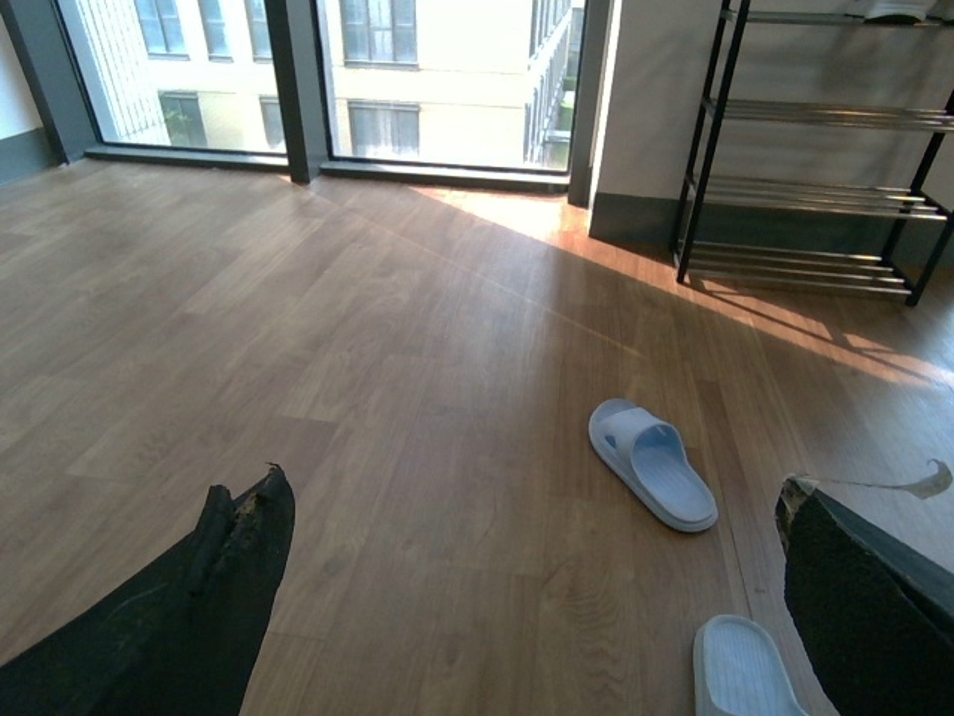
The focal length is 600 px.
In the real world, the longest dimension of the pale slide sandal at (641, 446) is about 237 millimetres.
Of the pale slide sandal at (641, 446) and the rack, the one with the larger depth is the rack.
